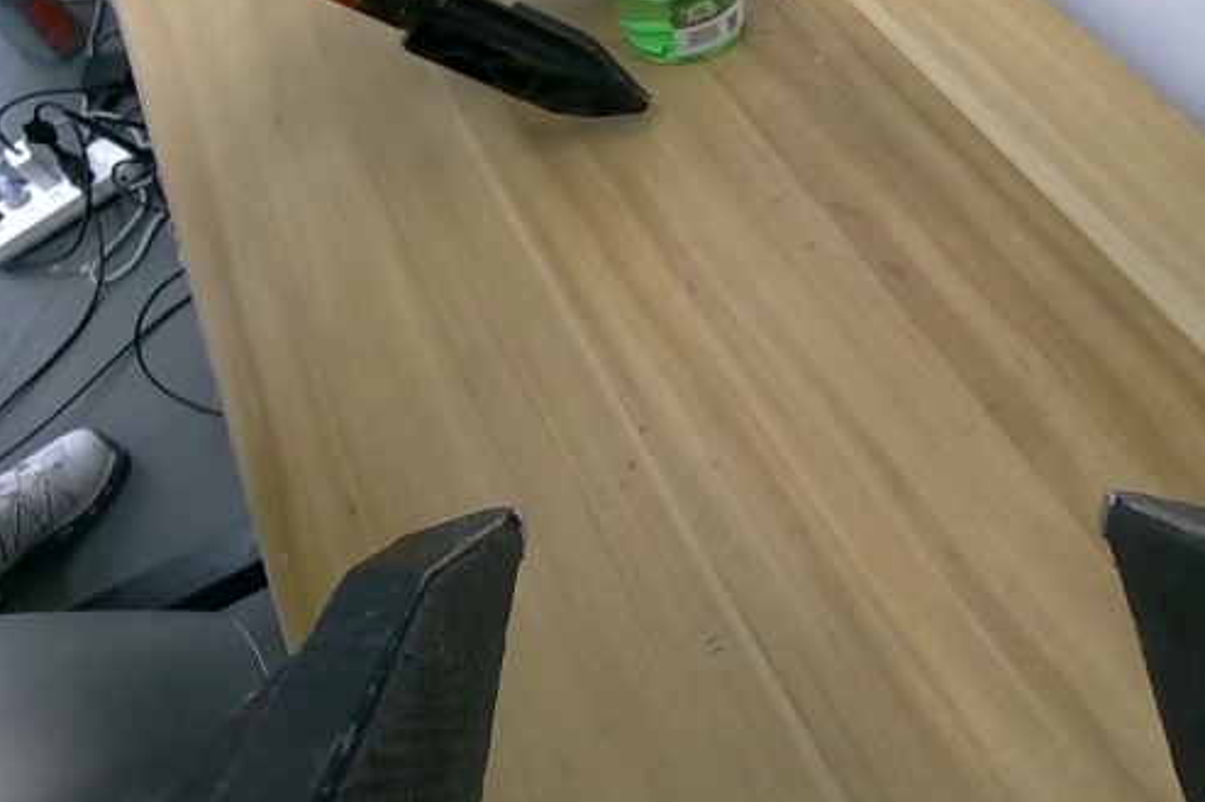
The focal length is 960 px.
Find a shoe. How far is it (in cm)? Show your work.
Position in the image: (25, 508)
Edges: (0, 473), (49, 542)
Size in the image = sqrt((49 - 0)**2 + (542 - 473)**2) = 85 px
True size ~ 8.2 cm
Depth = focal length * true size / size in the image = 960 * 8.2 / 85 = 92.6 cm
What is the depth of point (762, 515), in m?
0.251
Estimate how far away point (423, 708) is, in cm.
7.1
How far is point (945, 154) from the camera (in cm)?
31.0
